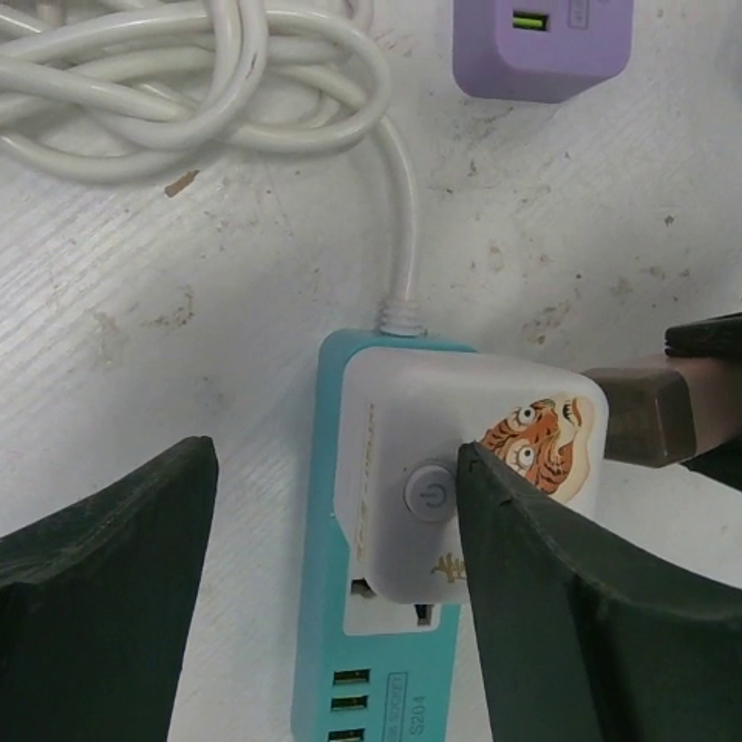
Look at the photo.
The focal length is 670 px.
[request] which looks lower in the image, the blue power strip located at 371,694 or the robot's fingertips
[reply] In the image, the blue power strip located at 371,694 appears lower than the robot's fingertips.
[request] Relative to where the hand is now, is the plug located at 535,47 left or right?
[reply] It's right for the plug located at 535,47.
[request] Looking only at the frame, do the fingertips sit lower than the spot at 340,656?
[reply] No.
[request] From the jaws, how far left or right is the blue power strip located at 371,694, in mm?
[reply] 10 mm to the right.
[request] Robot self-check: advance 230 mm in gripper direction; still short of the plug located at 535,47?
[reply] no
